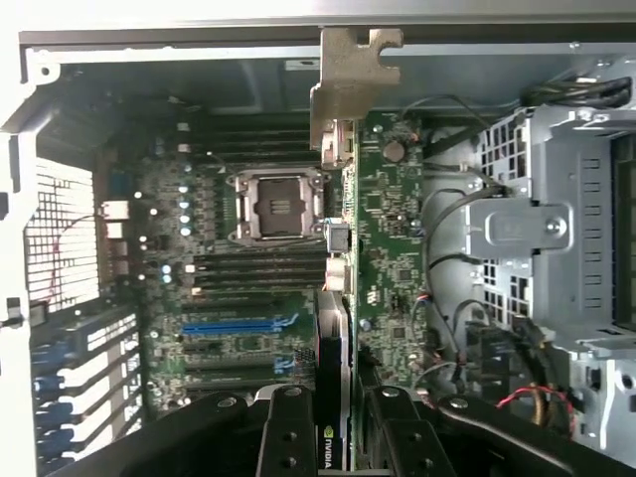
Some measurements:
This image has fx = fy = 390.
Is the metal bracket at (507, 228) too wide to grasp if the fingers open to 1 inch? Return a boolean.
True
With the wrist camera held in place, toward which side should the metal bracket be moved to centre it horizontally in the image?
left
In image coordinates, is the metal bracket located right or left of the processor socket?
right
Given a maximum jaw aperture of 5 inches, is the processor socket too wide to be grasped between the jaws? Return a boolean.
False
